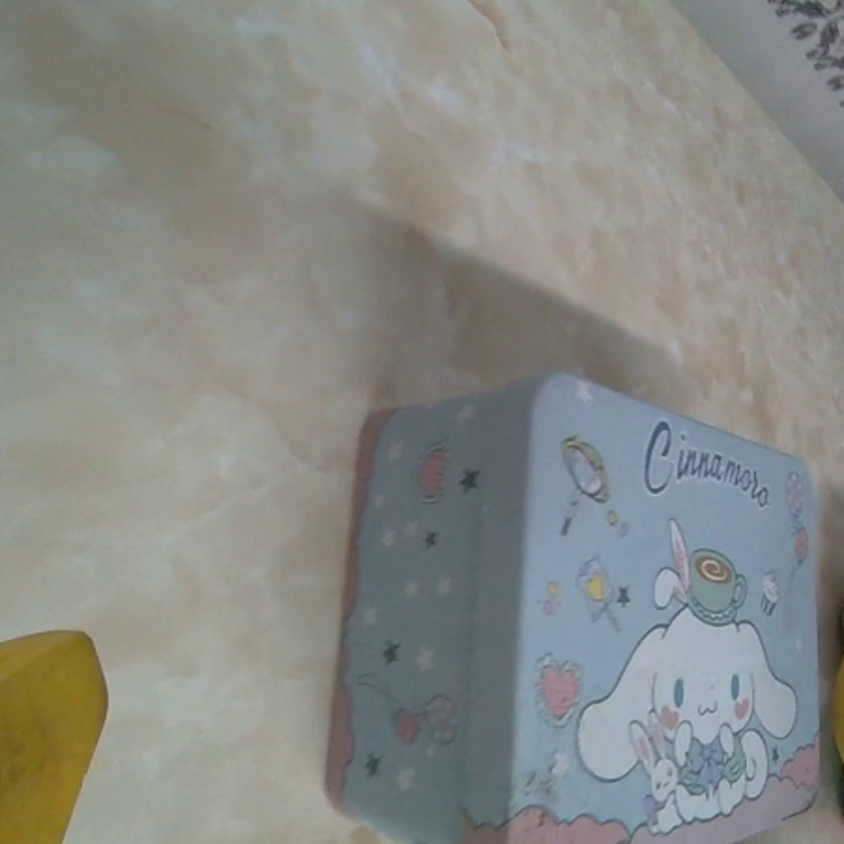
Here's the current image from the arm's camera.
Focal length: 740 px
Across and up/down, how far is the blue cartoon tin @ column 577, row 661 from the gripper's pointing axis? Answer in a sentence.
In the tool frame, pointing the fingers straight at the blue cartoon tin @ column 577, row 661 calls for a shift of 27 millimeters right and 66 millimeters down.
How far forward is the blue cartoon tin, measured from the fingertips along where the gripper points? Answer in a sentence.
Projected onto the approach axis, the distance from the fingertips to the blue cartoon tin comes to 68 millimeters.
